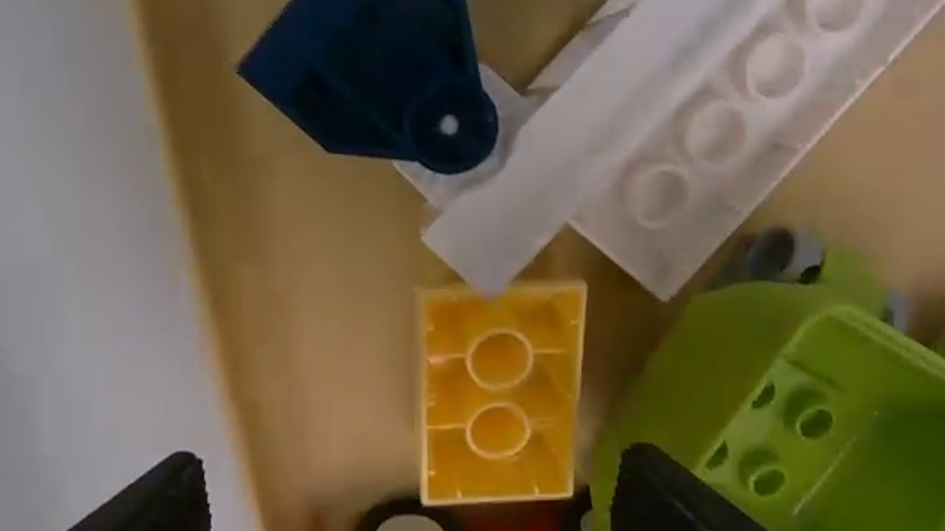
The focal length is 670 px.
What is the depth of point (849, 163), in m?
0.151
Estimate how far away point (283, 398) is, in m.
0.158
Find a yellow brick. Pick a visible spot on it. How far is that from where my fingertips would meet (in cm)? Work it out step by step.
Where the fingertips would meet: pixel (414, 485), depth ≈ 9.5 cm
Yellow brick: pixel (499, 393), depth ≈ 13.9 cm
Forward = object depth − fingertip depth = 13.9 − 9.5 = 4.4 cm
Right of the fingertips ≈ 1.8 cm
Down from the fingertips ≈ -0.3 cm
Straight-line distance = √(forward² + right² + down²) = √(4.4² + 1.8² + (-0.3)²) = 4.8 cm
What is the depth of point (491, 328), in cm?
13.5
